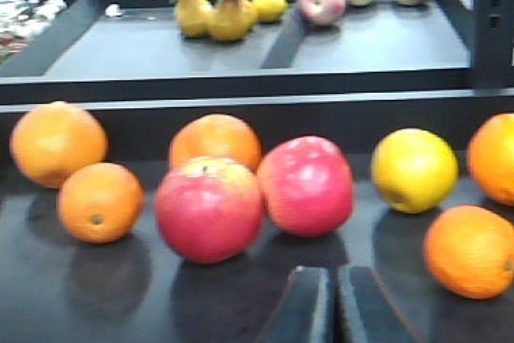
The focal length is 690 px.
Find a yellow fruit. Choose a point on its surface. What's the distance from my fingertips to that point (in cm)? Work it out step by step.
Where the fingertips would meet: pixel (330, 323), depth ~ 12.0 cm
Yellow fruit: pixel (414, 172), depth ~ 66.3 cm
Ahead = object depth - fingertip depth = 66.3 - 12.0 = 54.3 cm
Right of the fingertips ~ 8.1 cm
Down from the fingertips ~ -0.9 cm
Straight-line distance = sqrt(ahead**2 + right**2 + down**2) = sqrt(54.3**2 + 8.1**2 + (-0.9)**2) = 54.9 cm
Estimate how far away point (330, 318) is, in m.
0.099
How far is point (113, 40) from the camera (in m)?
1.316
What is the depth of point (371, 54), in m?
1.179
